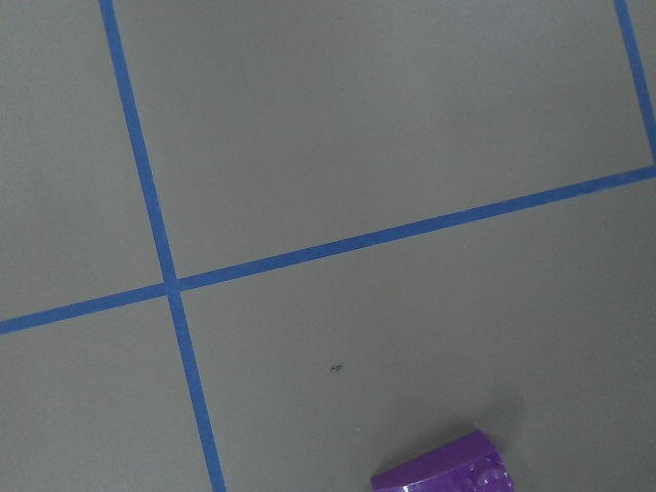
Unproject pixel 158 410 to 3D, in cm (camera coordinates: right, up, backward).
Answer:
(-13.0, -12.4, -36.4)

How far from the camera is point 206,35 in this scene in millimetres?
368

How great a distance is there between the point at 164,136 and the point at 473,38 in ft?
0.83

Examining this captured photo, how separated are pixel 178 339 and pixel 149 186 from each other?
0.393ft

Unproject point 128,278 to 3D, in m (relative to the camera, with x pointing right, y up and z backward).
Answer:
(-0.152, -0.023, -0.363)

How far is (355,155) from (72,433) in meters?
0.30

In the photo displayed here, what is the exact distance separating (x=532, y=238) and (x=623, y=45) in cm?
17.4

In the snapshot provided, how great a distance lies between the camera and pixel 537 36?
379mm

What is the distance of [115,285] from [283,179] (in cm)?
15.1

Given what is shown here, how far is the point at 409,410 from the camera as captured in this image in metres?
0.37

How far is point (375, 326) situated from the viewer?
37.1 cm

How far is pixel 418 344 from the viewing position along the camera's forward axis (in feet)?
1.22

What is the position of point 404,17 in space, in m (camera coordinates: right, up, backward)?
(0.060, 0.182, -0.375)

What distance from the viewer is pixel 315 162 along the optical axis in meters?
0.37

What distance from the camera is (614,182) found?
380mm

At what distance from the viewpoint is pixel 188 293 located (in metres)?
0.37

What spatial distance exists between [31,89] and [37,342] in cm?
19.3

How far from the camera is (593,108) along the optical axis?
380 mm
